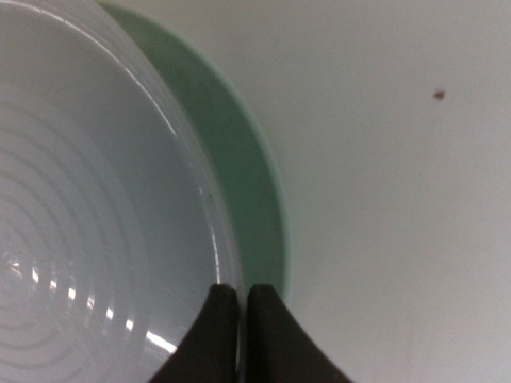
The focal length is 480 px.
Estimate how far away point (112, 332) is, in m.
0.147
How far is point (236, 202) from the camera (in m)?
0.181
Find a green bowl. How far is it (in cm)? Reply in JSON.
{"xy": [248, 181], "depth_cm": 17.8}
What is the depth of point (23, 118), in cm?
14.3
